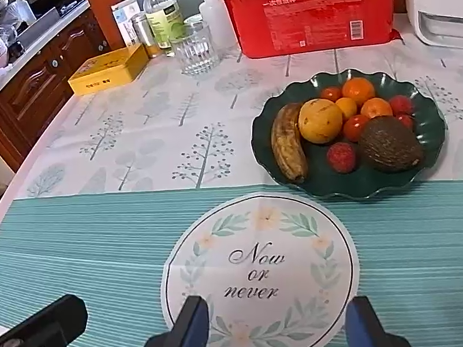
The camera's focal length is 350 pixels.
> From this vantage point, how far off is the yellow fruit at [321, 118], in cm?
around 39 cm
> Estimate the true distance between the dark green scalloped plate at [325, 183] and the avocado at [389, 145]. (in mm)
around 83 mm
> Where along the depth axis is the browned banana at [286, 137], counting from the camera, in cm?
around 40 cm
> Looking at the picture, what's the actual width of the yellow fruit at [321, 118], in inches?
around 2 in
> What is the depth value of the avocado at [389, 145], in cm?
around 35 cm
